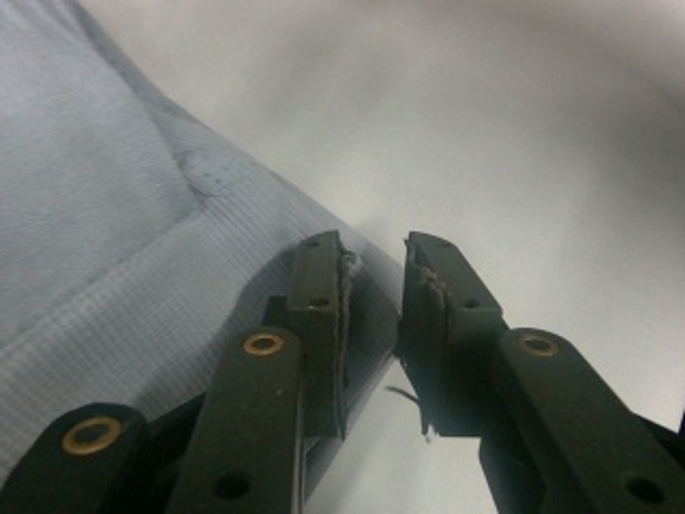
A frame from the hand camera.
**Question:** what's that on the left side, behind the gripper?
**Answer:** a pale blue-grey textured cloth

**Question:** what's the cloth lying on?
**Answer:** The cloth is lying on a plain, pale surface.

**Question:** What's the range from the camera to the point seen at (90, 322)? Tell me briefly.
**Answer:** It's about 3.5 inches away.

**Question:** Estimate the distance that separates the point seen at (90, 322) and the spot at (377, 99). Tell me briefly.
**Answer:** Estimated: 4.2 inches.

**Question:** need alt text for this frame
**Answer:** Dark gripper jaws with worn pads reach toward the corner of a pale blue-grey cloth on a whitish surface.

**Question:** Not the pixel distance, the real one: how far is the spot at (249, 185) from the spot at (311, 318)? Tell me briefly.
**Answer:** It comes to 2.4 inches.

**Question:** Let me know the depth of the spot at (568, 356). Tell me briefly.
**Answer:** I'd say 2.8 inches.

